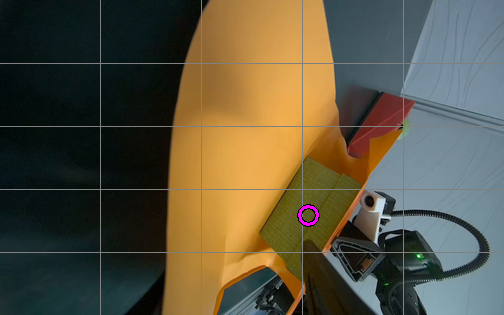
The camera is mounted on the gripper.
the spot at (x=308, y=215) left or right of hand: right
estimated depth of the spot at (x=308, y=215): 22 cm
